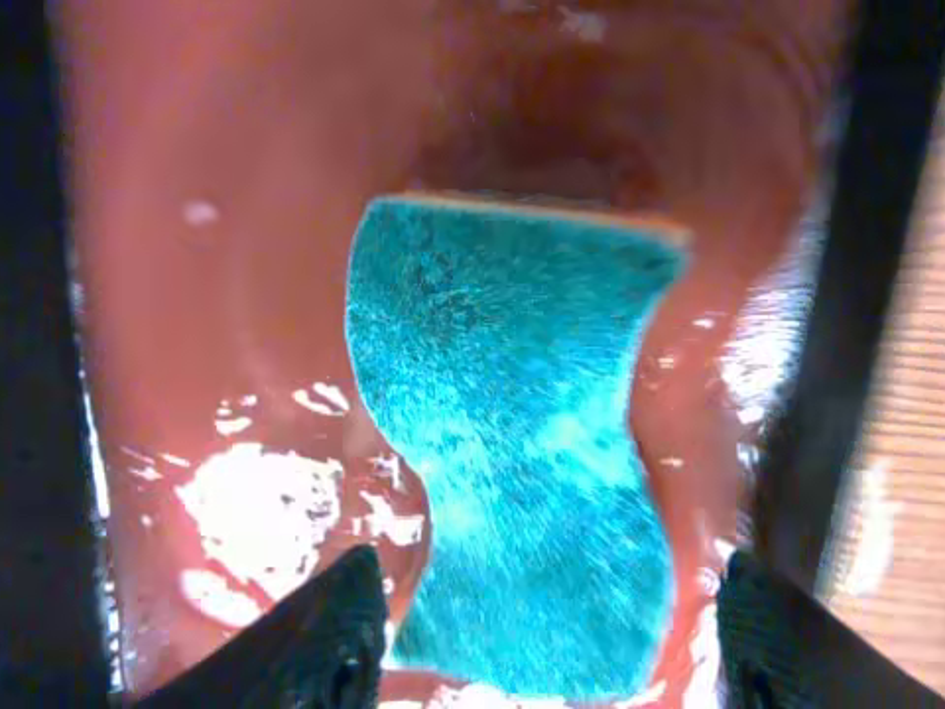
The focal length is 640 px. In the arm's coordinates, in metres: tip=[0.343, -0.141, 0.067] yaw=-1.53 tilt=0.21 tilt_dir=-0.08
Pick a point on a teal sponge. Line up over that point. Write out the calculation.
Teal sponge: pixel (504, 294)
Where the gripper would land: (541, 460)
Offset right in the image ~ -0.008 m
Offset up in the image ~ 0.036 m
Image right, in the arm's axes = (cos(yaw), sin(yaw)) = (cos(-1.53), sin(-1.53)) = (0.041, -0.999)
Image up, in the arm's axes = (-sin(yaw), cos(yaw)) = (0.999, 0.041)
Move = offset right * image right + offset up * image up = -0.008 * (0.041, -0.999) + 0.036 * (0.999, 0.041) = (0.036, 0.009) m
Goal = tip + move = (0.343, -0.141) + (0.036, 0.009) = (0.379, -0.132) m
Distance to move = sqrt(0.036**2 + 0.009**2) = 0.037 m
Lined up before the move (within 0.02 m)? 0.037 >= 0.02, so no
